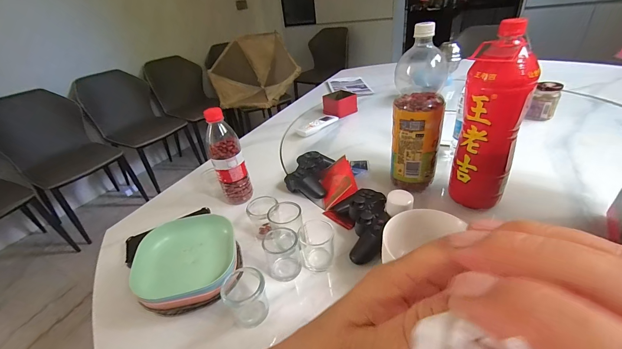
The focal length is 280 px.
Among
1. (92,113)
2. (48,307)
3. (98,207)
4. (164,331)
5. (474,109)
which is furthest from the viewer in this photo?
(98,207)

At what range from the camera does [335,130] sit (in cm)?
92.0

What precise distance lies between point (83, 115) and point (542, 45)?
239.7 centimetres

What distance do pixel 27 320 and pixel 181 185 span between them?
1405mm

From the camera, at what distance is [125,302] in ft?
1.321

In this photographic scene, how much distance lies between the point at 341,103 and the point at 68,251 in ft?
6.153

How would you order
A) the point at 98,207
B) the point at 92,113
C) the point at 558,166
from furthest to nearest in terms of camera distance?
the point at 98,207 > the point at 92,113 > the point at 558,166

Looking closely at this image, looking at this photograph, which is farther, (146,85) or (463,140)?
(146,85)

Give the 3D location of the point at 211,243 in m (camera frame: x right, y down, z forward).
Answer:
(-0.163, 0.113, 0.451)

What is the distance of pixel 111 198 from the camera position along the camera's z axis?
233.4cm

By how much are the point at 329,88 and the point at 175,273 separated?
3.405 ft

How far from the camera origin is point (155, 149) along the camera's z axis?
2.472 m

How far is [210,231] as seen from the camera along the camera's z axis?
0.466 meters

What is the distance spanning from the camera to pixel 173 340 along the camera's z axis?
357 mm

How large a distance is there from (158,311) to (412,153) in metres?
0.472

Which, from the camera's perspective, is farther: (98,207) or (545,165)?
(98,207)

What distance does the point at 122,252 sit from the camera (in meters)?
0.499

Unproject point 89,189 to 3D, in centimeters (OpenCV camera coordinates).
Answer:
(-170.1, 11.5, 212.2)

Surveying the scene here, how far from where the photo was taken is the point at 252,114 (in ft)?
7.798

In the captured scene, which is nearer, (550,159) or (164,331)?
(164,331)

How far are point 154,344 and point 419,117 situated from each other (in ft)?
1.690

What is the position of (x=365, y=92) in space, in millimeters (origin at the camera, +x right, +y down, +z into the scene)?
(228, -344, 1159)

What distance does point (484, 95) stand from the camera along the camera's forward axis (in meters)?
0.400
